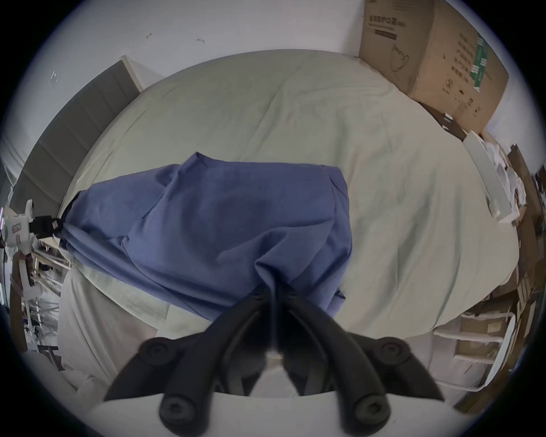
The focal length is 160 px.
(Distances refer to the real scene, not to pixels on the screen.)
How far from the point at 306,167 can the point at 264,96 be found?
9.04 inches

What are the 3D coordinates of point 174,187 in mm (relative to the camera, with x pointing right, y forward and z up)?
(-109, 157, 35)

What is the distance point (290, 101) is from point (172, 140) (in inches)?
9.36

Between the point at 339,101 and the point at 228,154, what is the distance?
0.826 ft

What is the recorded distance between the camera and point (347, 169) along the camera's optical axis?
185mm

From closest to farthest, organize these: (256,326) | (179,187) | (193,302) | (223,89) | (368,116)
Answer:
(256,326), (193,302), (179,187), (368,116), (223,89)

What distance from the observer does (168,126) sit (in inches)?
10.94

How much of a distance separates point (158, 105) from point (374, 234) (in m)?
0.68

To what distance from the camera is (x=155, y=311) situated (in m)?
0.14

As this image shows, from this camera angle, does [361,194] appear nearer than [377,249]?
No

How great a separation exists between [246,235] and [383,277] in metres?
0.14

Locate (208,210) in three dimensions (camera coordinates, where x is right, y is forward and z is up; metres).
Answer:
(-0.065, 0.153, 0.008)

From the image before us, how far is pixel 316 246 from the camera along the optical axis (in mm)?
131

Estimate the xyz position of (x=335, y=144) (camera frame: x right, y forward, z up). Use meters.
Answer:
(0.088, 0.203, 0.105)

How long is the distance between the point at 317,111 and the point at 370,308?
0.982 ft

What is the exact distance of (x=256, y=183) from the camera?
162 mm

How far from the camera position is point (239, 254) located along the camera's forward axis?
0.13m

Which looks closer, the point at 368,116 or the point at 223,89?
the point at 368,116

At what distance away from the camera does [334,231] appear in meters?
0.14

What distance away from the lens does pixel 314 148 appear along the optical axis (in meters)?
0.20

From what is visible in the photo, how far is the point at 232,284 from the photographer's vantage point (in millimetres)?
125

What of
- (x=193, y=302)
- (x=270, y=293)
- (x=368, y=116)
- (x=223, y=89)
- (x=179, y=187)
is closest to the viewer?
(x=270, y=293)

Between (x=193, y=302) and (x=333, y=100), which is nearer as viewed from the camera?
(x=193, y=302)
